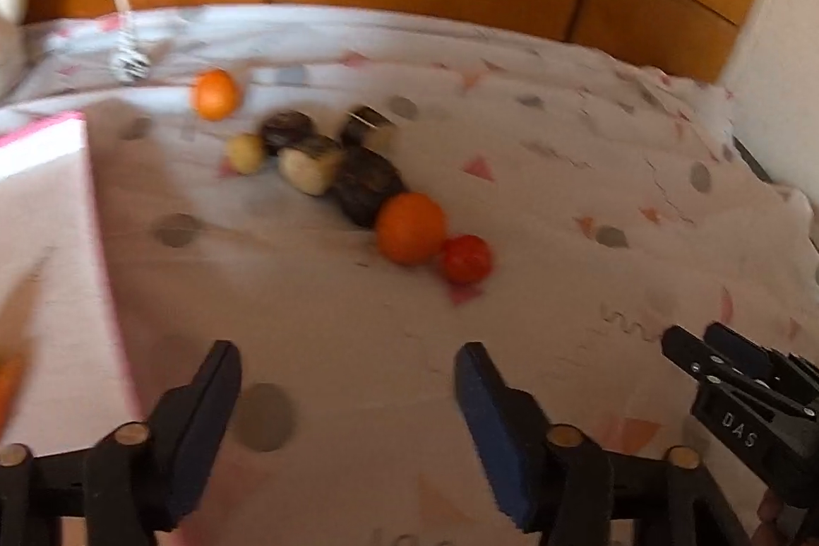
If you cropped inward from the right edge of this photo, which would be cut off first, the small orange at (214,95) or the large orange at (411,228)?
the large orange
Which way would a fan aimed from the small orange at (214,95) at the large orange at (411,228) push the air, left or right as seen by the camera?
right
